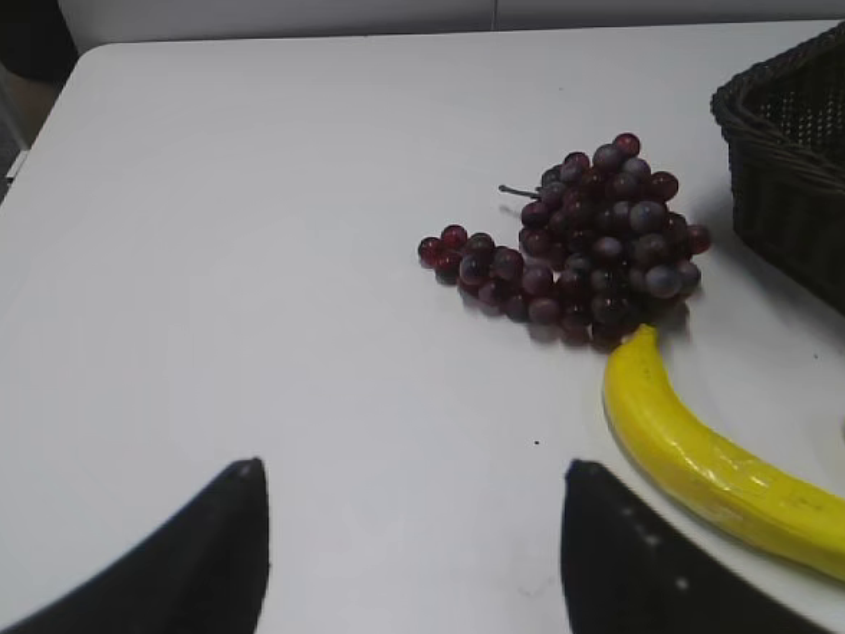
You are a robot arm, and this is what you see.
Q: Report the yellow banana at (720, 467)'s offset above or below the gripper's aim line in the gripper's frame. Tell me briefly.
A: It's 11.2 centimetres down in the gripper's frame.
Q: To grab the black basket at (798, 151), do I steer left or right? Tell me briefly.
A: Right, judging by the image.
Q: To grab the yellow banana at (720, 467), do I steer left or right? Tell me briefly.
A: Right, judging by the image.
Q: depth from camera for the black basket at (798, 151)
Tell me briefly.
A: It's 39.3 centimetres away.
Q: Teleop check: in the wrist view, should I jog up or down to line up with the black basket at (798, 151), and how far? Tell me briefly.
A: A correction of 2.5 centimetres up.
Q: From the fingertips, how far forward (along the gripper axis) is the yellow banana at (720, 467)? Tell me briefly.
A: About 19.7 centimetres along the axis.
